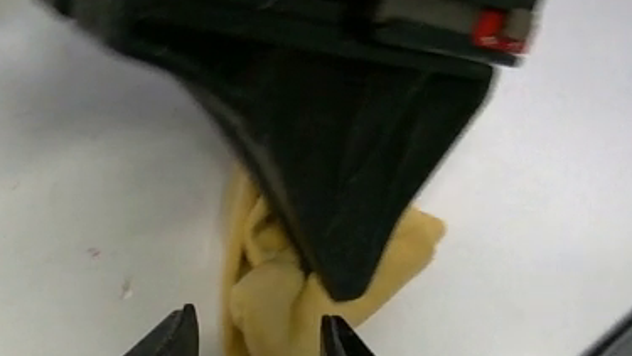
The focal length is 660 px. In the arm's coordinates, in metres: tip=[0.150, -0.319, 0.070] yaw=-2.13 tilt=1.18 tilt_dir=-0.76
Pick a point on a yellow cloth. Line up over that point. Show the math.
Yellow cloth: pixel (277, 302)
Going straight down, the gripper lands at: (179, 350)
Error right in the picture ≈ 0.023 m
Error up in the picture ≈ 0.014 m
Picture right, in the arm's axes = (cos(yaw), sin(yaw)) = (cos(-2.13), sin(-2.13)) = (-0.531, -0.848)
Picture up, in the arm's axes = (-sin(yaw), cos(yaw)) = (0.848, -0.531)
Move = error right · picture right + error up · picture up = 0.023 · (-0.531, -0.848) + 0.014 · (0.848, -0.531) = (0.000, -0.027) m
Target = tip + move = (0.150, -0.319) + (0.000, -0.027) = (0.150, -0.346) m
Distance to move = √(0.000² + (-0.027)²) = 0.027 m
Already lined up (within 0.02 m)? 0.027 ≥ 0.02, so no
